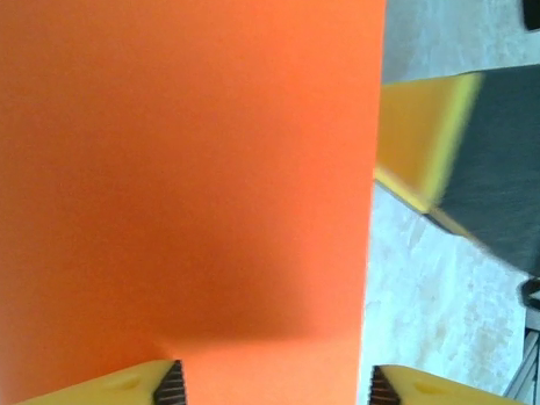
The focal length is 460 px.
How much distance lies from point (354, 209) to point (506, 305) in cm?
47.2

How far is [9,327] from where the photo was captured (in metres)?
0.100

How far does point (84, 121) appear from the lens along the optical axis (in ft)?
0.291

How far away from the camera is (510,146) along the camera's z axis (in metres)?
0.116

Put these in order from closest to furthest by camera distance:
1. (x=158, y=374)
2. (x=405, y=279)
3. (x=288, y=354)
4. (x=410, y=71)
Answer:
(x=158, y=374) → (x=288, y=354) → (x=410, y=71) → (x=405, y=279)

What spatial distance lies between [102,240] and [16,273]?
0.021 meters

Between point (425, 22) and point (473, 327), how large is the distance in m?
0.274

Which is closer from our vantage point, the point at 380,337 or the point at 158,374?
the point at 158,374

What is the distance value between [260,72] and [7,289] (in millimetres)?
71

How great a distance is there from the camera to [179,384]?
89 mm

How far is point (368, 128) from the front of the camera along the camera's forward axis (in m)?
0.094

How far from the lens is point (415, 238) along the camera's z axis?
0.979 feet

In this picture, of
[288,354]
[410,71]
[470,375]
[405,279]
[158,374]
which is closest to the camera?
[158,374]

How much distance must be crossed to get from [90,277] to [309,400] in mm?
57

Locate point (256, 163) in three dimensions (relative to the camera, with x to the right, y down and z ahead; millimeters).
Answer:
(-3, -8, 93)

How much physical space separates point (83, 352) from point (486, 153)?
10.7 centimetres

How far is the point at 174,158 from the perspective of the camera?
3.61 inches

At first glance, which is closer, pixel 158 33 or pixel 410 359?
pixel 158 33

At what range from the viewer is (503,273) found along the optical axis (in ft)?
1.532

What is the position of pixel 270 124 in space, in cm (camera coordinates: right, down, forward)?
(0.0, -1.6, 9.2)

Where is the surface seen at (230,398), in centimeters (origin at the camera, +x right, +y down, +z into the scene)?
(-0.9, 4.5, 10.3)

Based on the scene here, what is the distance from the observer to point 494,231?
12.0 cm
